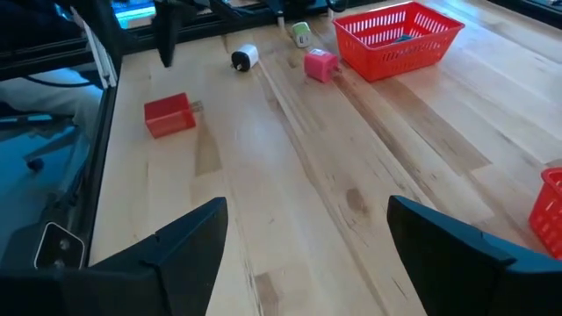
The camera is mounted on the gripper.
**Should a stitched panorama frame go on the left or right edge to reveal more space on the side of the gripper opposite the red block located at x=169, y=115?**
right

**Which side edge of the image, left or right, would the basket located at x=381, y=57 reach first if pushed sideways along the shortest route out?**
right

